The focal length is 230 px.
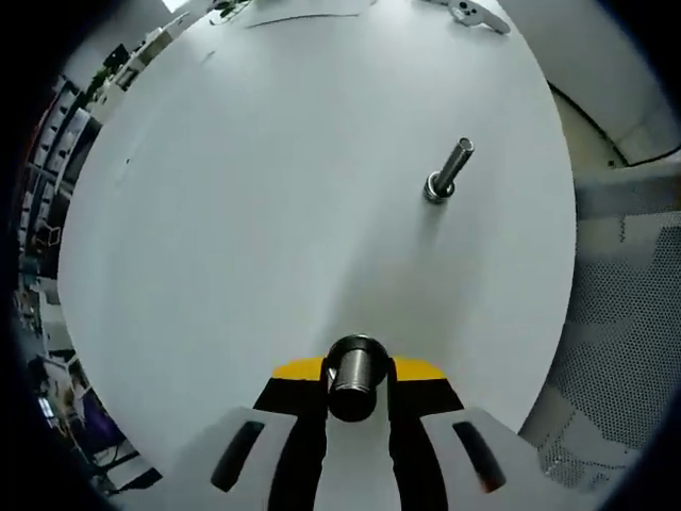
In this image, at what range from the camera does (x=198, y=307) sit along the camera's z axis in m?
0.157

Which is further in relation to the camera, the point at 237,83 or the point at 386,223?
the point at 237,83

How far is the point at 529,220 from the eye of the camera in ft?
0.489

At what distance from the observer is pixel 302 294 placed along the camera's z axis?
153 mm

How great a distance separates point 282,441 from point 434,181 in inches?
6.39

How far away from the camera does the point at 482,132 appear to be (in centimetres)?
16.1

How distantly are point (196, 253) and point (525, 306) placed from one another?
0.282m

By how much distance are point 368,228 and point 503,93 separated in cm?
24.4

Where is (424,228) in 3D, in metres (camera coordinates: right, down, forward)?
(0.050, -0.021, 0.154)

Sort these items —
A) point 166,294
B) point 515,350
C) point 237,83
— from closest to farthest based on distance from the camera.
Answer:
point 515,350 → point 166,294 → point 237,83

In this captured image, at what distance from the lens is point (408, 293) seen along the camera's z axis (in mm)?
149

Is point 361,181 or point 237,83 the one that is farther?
point 237,83

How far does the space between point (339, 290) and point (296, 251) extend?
0.041m

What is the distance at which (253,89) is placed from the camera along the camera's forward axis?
18.6 centimetres

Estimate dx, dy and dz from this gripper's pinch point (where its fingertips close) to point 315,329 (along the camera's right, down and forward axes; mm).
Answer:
(-24, -1, 25)

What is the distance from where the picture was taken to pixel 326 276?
15.4cm

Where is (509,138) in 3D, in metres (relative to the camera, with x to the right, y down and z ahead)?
(0.153, -0.117, 0.159)

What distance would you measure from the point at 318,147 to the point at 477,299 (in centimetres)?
17.1

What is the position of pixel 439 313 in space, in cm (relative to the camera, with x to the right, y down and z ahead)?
(6.0, 3.8, 14.6)

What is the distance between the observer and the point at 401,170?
0.525 feet

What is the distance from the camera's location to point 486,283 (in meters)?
0.146

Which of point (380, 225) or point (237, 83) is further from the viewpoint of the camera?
point (237, 83)

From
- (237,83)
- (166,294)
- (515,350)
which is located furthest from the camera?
(237,83)

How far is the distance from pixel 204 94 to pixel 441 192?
327mm

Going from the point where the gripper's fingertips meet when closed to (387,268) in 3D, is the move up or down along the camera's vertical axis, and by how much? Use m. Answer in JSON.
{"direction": "up", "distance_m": 0.043}

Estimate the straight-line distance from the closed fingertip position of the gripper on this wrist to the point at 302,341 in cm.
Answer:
4.2

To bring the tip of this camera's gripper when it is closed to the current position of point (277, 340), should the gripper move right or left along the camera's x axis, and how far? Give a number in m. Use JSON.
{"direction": "left", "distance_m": 0.053}
